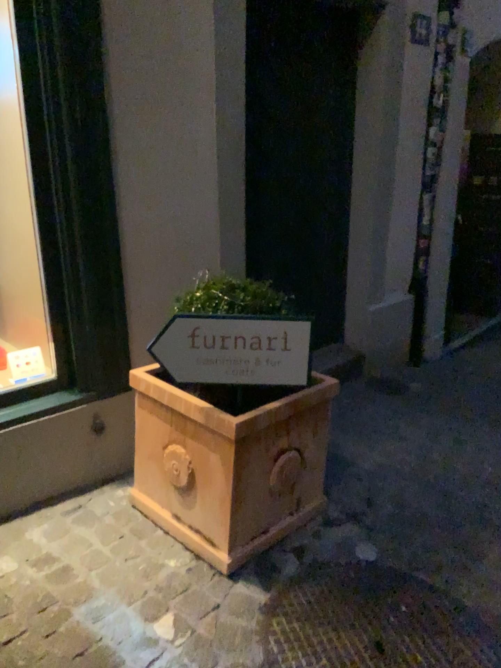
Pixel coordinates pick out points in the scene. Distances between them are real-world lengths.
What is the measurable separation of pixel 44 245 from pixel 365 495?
162cm

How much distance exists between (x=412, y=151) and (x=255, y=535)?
265cm

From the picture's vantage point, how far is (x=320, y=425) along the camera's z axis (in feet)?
6.64

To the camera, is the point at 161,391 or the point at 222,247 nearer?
the point at 161,391

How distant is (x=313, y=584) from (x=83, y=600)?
2.37 ft

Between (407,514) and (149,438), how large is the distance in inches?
42.0

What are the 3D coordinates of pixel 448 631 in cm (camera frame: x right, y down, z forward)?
(59, 91, 166)

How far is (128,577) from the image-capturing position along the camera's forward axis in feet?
5.84

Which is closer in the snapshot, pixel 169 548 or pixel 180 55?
pixel 169 548

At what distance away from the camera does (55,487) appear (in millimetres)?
2215

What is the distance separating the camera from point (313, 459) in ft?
6.73

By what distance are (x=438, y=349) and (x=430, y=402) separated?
1.01 meters

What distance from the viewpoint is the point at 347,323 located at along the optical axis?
3727 millimetres

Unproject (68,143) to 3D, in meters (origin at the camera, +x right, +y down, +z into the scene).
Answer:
(-0.65, -0.66, 2.00)

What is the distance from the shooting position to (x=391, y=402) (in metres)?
3.35

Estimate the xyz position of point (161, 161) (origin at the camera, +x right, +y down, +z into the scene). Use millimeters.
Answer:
(-360, -678, 2293)

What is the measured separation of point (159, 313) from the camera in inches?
96.2

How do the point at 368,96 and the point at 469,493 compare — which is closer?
the point at 469,493

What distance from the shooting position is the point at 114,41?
6.72 ft

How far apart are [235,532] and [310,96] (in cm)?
239

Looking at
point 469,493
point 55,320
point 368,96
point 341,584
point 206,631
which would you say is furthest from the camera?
point 368,96

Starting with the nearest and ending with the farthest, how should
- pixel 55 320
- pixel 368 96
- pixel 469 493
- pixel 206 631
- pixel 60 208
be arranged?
pixel 206 631 < pixel 60 208 < pixel 55 320 < pixel 469 493 < pixel 368 96

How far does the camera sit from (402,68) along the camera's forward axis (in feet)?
10.7
